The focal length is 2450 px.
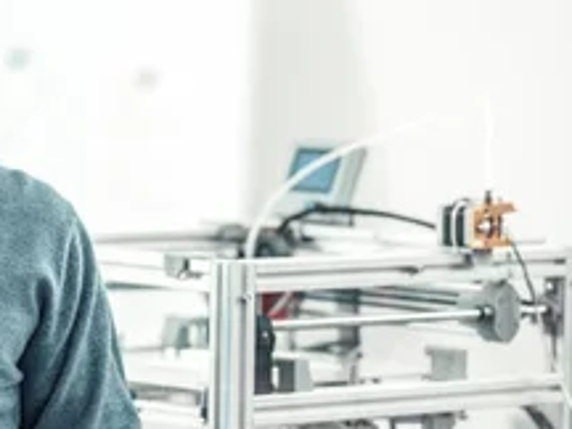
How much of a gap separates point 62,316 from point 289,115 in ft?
12.4

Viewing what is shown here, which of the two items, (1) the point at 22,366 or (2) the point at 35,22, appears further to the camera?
(2) the point at 35,22

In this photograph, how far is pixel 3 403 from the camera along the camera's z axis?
6.66 ft

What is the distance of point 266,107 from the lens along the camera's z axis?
5.83m

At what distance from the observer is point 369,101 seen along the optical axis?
5.81m

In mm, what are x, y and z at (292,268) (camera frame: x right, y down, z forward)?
(6, 52, 2357)

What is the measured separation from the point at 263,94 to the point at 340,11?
263 mm

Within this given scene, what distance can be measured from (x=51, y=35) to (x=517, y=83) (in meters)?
1.10

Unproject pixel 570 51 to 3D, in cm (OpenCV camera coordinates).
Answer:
(65, -37, 568)

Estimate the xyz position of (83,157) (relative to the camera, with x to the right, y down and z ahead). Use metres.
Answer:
(-0.48, -0.14, 5.80)

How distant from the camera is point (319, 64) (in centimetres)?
583

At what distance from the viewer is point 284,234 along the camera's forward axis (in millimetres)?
2751

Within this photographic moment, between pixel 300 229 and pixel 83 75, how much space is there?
3.06 metres

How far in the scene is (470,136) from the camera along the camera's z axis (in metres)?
5.78

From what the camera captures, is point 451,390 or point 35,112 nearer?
point 451,390

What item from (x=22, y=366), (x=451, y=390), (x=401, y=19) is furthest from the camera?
(x=401, y=19)

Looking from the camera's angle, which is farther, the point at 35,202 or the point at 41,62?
the point at 41,62

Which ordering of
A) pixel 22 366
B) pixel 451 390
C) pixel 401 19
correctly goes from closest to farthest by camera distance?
pixel 22 366
pixel 451 390
pixel 401 19

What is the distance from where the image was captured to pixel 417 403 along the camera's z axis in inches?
97.7

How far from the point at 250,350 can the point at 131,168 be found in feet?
11.4

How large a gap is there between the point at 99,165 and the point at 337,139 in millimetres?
580

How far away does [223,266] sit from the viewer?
91.2 inches

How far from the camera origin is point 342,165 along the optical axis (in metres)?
2.80
